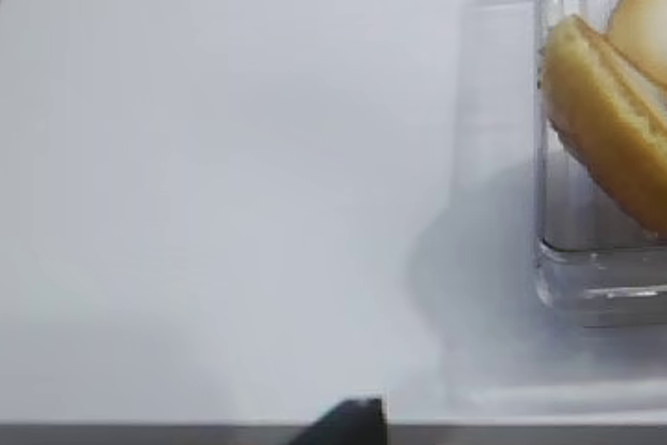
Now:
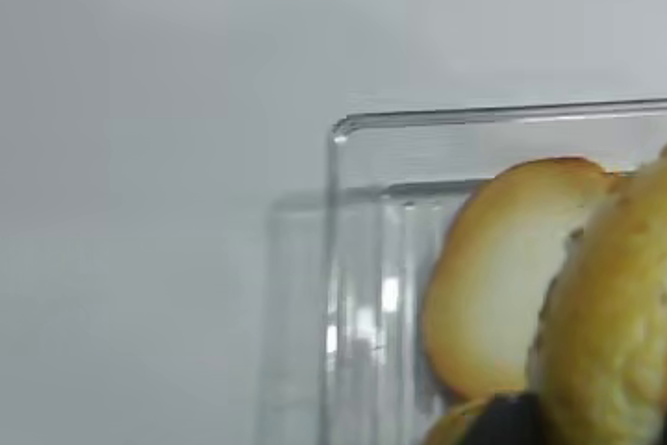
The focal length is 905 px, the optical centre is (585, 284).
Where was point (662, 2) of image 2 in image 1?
out of view
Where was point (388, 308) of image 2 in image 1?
hidden
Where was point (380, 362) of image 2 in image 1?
hidden
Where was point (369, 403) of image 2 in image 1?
hidden
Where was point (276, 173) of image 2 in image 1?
out of view
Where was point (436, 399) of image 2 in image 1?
hidden
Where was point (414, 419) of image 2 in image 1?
hidden
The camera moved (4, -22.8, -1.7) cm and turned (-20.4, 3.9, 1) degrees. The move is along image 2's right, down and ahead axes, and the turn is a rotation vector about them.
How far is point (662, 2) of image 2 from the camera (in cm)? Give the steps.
Match in image 1: out of view, so can't triangulate
Depth ~ 36.8 cm
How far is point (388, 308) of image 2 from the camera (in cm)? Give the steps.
Match in image 1: hidden, so can't triangulate
Depth ~ 34.0 cm
